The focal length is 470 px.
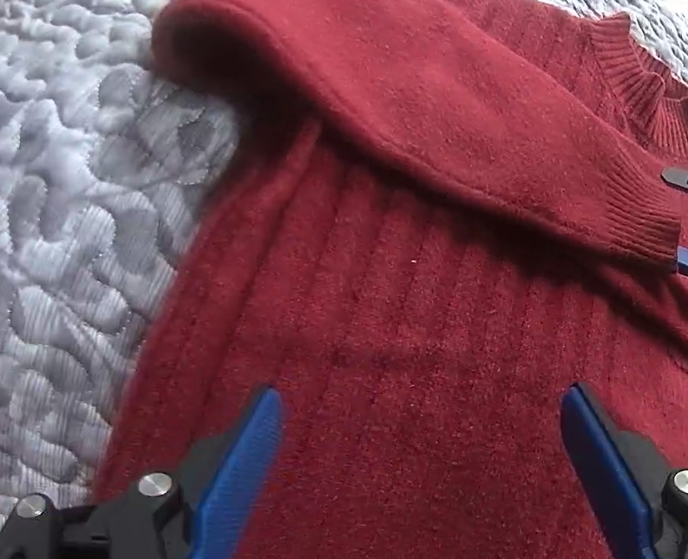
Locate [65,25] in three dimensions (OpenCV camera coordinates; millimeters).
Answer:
(-151, -127, 187)

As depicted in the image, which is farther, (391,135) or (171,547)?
(391,135)

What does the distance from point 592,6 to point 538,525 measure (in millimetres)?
404

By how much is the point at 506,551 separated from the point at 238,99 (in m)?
0.253

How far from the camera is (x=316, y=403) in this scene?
7.09 inches

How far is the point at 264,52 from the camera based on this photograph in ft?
0.572

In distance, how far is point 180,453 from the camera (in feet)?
0.501

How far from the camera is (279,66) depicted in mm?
179

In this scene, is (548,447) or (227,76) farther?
(548,447)

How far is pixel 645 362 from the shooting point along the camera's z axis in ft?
0.841

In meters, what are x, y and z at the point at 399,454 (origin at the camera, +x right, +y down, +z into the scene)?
(0.022, 0.075, 0.191)

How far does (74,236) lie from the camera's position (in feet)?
0.505

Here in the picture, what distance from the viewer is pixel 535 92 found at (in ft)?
0.845

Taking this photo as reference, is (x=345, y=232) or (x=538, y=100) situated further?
(x=538, y=100)

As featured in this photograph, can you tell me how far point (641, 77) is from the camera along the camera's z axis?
1.014ft

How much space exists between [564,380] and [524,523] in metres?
0.081

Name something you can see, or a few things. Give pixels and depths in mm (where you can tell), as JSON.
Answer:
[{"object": "dark red knit sweater", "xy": [421, 295], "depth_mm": 208}, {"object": "grey quilted bedspread", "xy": [1, 142]}]

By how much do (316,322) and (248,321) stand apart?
28mm
